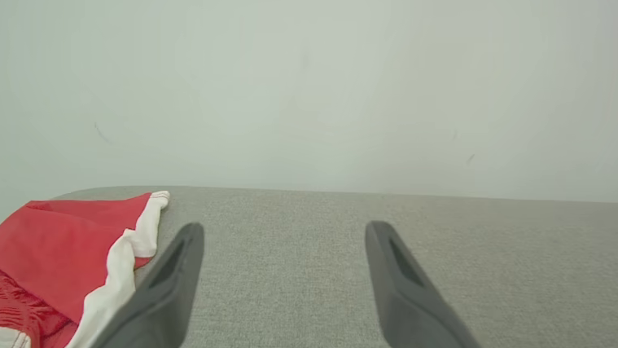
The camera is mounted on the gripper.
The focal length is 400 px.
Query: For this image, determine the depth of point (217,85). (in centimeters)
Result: 58.2 centimetres
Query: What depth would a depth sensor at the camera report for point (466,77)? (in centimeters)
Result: 58.9 centimetres
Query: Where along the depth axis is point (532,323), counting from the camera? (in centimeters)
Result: 26.4 centimetres
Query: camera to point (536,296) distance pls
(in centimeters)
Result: 29.0 centimetres
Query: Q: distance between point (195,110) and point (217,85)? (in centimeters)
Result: 5.1 centimetres
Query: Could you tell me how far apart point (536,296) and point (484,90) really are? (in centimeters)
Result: 37.9 centimetres
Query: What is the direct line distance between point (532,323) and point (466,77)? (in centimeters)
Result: 40.8 centimetres
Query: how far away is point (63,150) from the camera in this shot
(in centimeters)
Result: 60.7 centimetres
